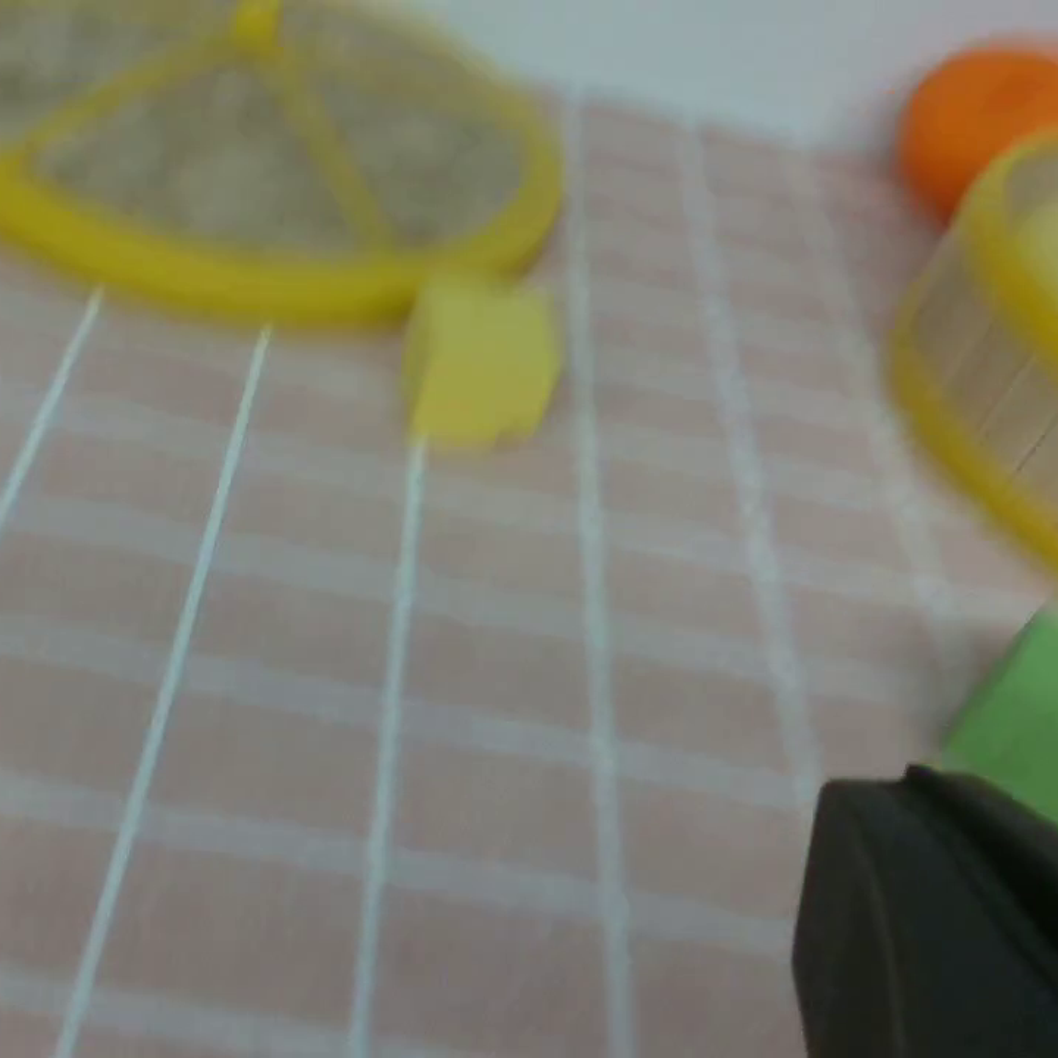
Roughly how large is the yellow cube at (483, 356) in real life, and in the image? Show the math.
True size ≈ 4.6 cm
Edges: (470, 448), (494, 283)
Apparent size = sqrt((494 - 470)^2 + (448 - 283)^2) = 167 px
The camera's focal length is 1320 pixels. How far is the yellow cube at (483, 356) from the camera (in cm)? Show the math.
Distance from the camera = focal length * true size / apparent size = 1320 * 4.6 / 167 = 36.4 cm
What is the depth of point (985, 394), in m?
0.381
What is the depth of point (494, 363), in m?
0.343
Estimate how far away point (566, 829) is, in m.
0.276
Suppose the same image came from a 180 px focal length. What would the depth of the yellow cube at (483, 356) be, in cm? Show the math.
Distance from the camera = focal length * true size / apparent size = 180 * 4.6 / 167 = 5.0 cm
